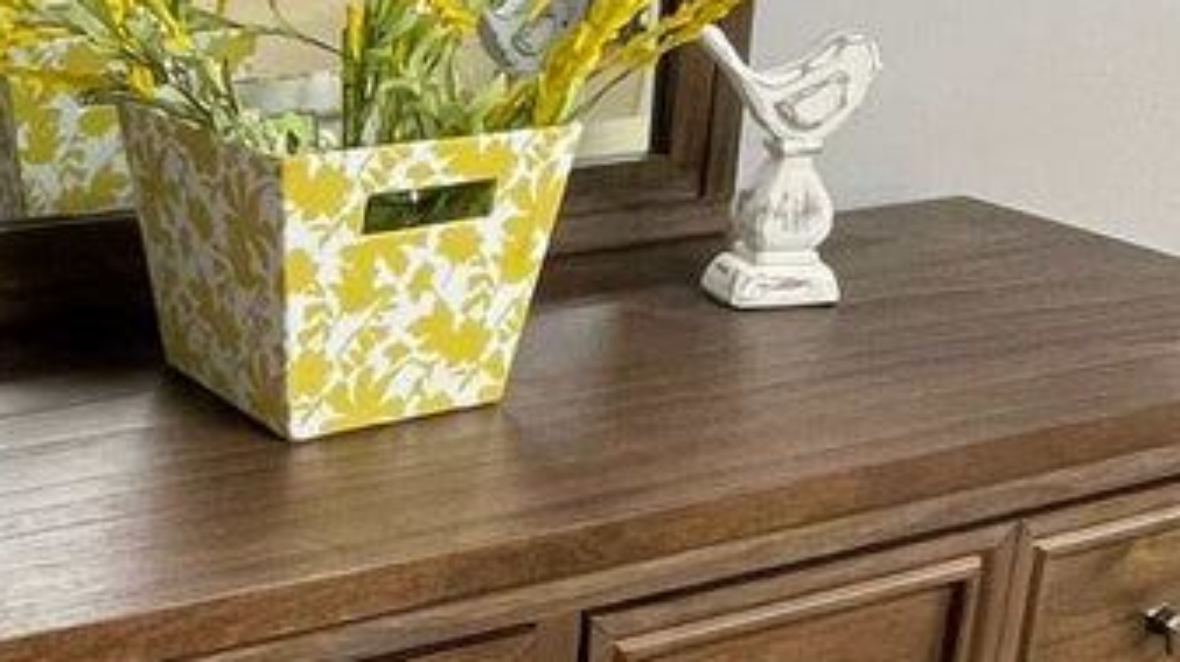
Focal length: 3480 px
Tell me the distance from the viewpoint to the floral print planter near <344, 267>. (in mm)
1749 millimeters.

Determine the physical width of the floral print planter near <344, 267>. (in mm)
199 millimeters.

